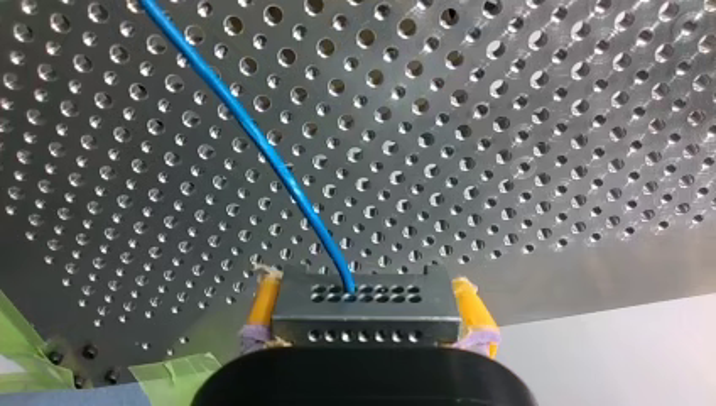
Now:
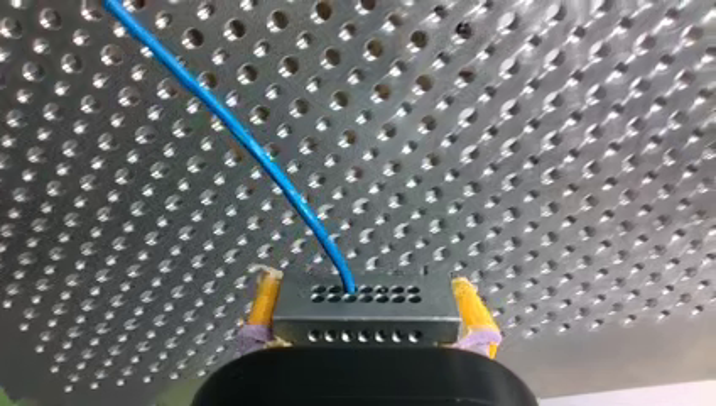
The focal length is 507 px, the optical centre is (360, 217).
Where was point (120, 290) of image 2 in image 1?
[144, 270]
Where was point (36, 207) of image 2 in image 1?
[58, 198]
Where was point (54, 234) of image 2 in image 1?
[78, 221]
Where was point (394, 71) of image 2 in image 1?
out of view
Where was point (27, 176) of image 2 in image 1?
[49, 170]
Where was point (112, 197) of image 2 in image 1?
[129, 185]
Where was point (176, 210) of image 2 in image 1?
[190, 195]
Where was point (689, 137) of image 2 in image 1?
out of view
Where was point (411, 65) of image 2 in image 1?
out of view
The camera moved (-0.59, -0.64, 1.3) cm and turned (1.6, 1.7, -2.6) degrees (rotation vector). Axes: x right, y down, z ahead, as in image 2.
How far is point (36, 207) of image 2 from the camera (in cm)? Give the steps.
Match in image 1: (58, 198)
Lens distortion: small
Without the rotation = (58, 198) rotated by (-1.6, -1.7, 2.6) degrees = (38, 198)
Shift in y = 198 - 207 = -9 px, too small to triangulate
Estimated depth ≈ 28.1 cm
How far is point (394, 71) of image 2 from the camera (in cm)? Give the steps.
Match in image 1: out of view, so can't triangulate
Estimated depth ≈ 23.8 cm
